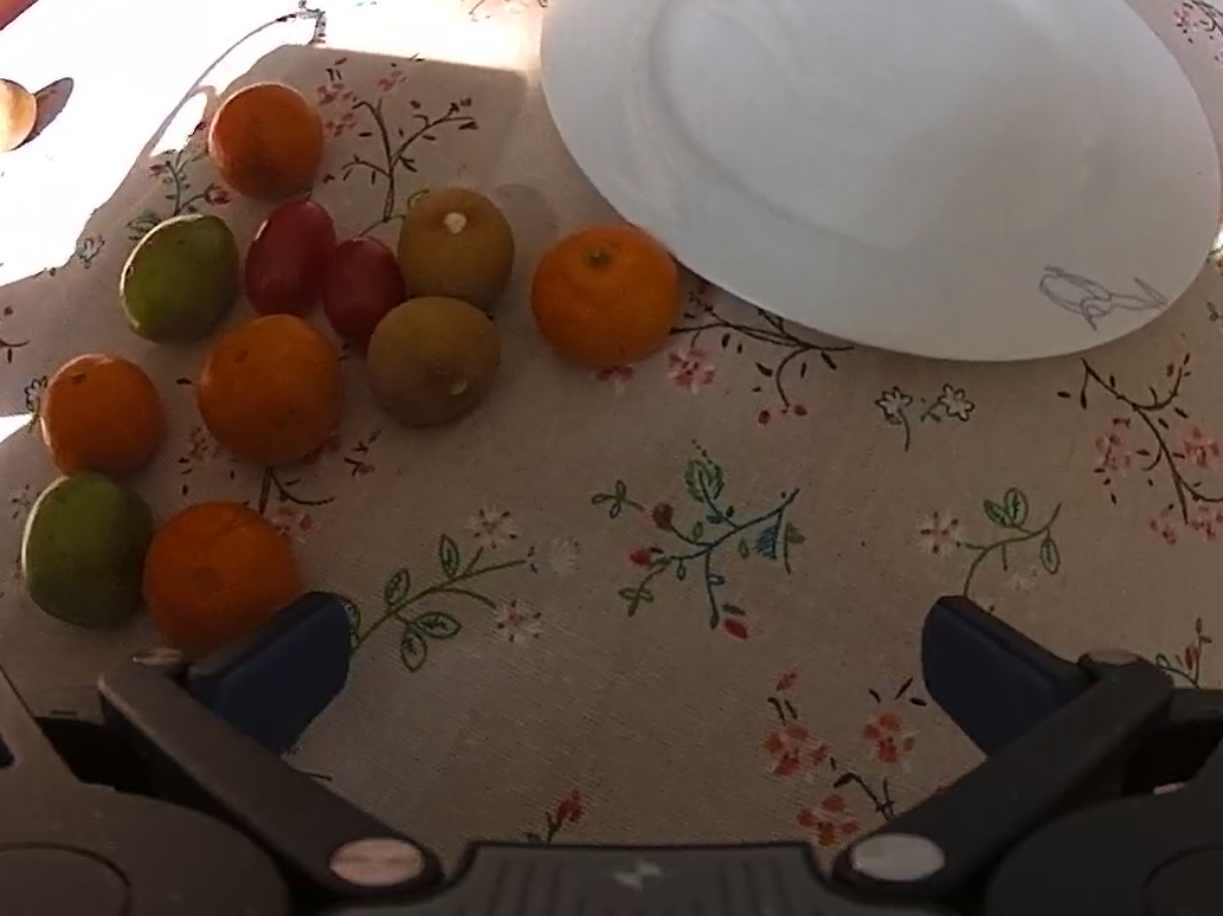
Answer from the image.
<question>Which sits in front relative to the camera, the white plate seen at (868, 104) or the floral cloth seen at (644, 595)?
Options: the floral cloth | the white plate</question>
<answer>the floral cloth</answer>
<question>What would you say the width of the orange seen at (604, 291) is? Roughly is fine.</question>
<answer>3 centimetres</answer>
<question>What is the distance between the camera and the orange seen at (604, 291)?
Options: 188 centimetres | 18 centimetres | 40 centimetres | 87 centimetres</question>
<answer>18 centimetres</answer>
<question>For this image, determine the depth of the green fruit seen at (85, 537).
Options: 8 centimetres | 15 centimetres</question>
<answer>15 centimetres</answer>
